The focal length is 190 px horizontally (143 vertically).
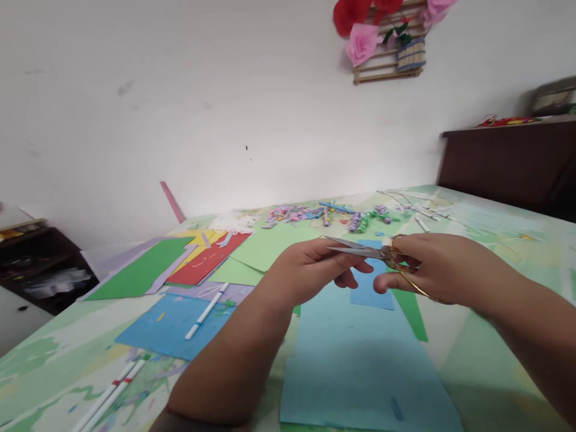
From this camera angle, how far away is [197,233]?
75.8cm

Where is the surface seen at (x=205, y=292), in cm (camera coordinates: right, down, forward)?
(-18.4, 22.7, 42.2)

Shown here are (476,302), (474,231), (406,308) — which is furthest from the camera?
(474,231)

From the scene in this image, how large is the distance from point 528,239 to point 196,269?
807 millimetres

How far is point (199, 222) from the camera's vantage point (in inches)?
35.01

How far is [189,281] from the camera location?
0.469 m

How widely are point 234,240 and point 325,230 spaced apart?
0.308 m

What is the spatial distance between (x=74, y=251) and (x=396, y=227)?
1867 millimetres

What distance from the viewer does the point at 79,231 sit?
1148 millimetres

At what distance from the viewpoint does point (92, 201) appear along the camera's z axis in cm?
99.3

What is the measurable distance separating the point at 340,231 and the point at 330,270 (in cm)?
43.3

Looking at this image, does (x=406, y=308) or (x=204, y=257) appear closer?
(x=406, y=308)

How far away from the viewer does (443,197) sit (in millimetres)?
693

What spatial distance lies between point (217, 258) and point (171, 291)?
0.468ft

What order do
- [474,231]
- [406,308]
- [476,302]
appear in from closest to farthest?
1. [476,302]
2. [406,308]
3. [474,231]

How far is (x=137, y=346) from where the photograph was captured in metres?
0.326

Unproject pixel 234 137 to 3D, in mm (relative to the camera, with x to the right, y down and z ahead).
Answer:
(-219, -424, 776)

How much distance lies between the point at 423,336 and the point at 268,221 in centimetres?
58.1

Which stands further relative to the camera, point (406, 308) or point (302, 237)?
point (302, 237)

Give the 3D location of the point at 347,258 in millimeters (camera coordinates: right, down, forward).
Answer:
(52, 50, 163)

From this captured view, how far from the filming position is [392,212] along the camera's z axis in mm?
635

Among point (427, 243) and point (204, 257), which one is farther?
point (204, 257)

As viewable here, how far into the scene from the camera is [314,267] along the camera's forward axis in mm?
159
